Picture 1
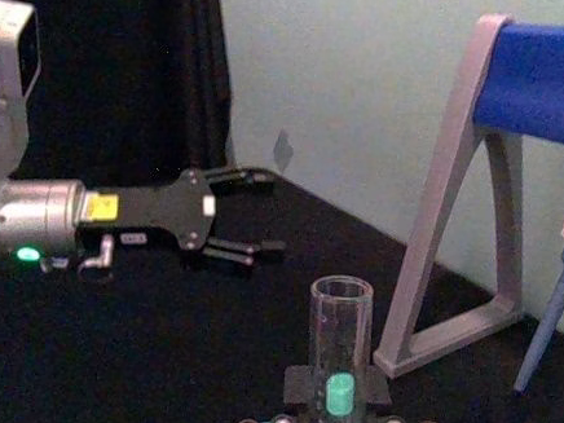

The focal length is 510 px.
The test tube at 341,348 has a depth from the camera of 14 cm.
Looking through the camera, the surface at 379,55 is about 60 cm away.
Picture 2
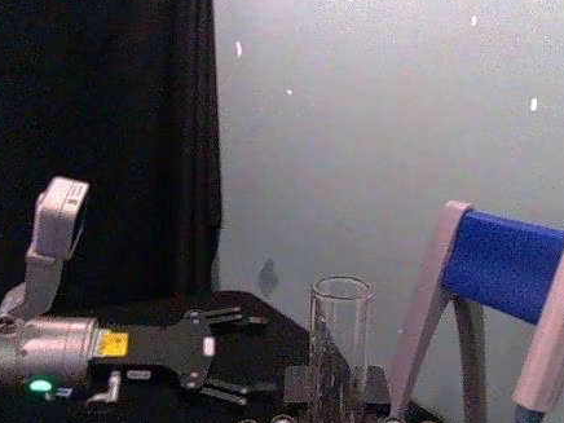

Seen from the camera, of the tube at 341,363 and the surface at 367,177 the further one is the surface at 367,177.
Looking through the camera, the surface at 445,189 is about 56 cm away.
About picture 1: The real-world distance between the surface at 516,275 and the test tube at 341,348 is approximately 37 cm.
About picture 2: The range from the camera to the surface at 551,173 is 45 cm.
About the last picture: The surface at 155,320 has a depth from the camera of 84 cm.
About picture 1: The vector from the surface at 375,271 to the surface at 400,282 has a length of 18 cm.
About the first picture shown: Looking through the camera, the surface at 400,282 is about 39 cm away.
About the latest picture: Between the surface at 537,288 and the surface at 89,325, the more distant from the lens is the surface at 89,325.
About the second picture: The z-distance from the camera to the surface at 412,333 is 42 cm.
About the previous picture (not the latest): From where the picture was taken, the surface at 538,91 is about 31 cm away.
